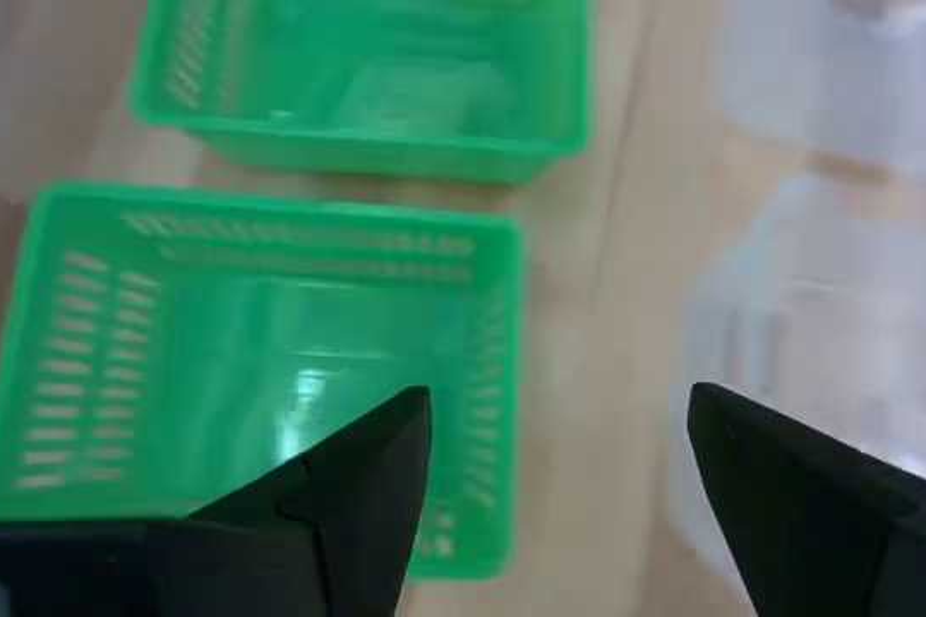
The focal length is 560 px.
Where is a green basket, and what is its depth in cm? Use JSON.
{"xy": [429, 88], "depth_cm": 25.0}
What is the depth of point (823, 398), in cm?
24.2
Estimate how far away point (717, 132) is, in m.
0.260
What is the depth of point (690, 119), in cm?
26.0
